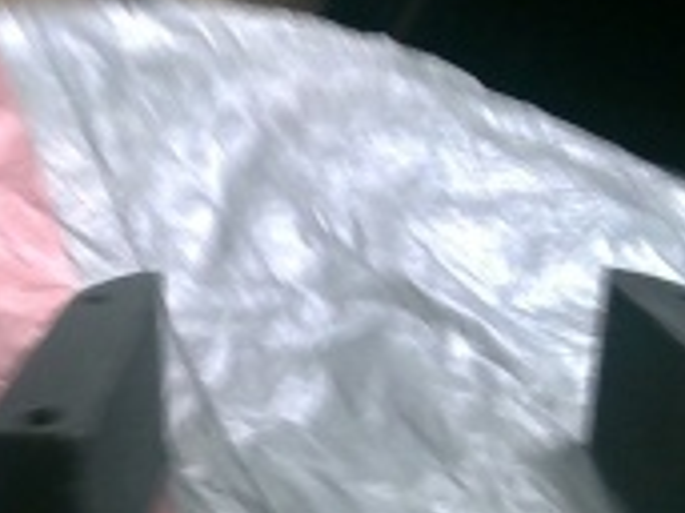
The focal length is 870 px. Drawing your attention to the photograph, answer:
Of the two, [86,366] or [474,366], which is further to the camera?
[474,366]

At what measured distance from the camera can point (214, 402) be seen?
121 millimetres

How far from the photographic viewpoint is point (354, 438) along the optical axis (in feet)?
0.39

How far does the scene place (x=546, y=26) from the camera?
1502 mm

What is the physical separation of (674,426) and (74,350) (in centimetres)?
6.3

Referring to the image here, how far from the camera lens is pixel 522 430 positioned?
125mm

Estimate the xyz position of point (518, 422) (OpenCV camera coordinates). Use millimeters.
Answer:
(25, 24, 127)

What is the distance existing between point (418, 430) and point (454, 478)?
0.036ft

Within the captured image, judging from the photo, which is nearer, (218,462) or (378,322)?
(218,462)

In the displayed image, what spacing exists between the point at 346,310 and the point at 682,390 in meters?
0.07

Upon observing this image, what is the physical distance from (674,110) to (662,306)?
1.34m

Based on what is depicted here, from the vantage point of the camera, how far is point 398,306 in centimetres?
15.5

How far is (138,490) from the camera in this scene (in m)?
0.09

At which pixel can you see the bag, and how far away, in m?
[402, 390], 0.132 m

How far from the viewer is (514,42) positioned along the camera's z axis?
154.1 centimetres

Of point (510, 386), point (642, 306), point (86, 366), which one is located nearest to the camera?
point (86, 366)

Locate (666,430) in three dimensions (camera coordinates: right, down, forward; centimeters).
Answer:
(3.5, 1.9, 9.4)

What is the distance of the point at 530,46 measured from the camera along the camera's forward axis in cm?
152.4
